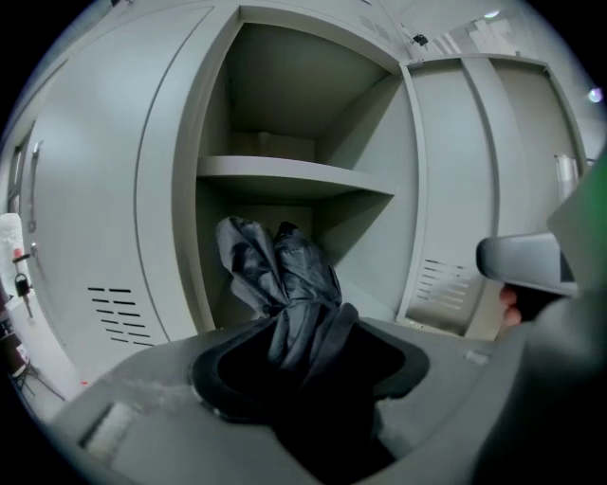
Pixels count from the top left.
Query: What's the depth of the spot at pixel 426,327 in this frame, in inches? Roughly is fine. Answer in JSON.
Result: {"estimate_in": 6}
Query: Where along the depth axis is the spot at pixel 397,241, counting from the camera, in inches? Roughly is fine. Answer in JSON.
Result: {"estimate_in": 8}
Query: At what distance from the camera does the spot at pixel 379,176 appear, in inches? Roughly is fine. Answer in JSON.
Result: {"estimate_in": 9}
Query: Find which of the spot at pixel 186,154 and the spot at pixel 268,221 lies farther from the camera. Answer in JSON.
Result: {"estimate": "spot at pixel 268,221"}
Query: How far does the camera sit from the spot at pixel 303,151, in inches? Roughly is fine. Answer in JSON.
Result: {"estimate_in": 17}
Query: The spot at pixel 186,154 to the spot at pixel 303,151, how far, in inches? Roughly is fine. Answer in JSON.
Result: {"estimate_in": 18}
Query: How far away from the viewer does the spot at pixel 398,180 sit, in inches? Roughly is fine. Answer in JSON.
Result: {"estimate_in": 8}
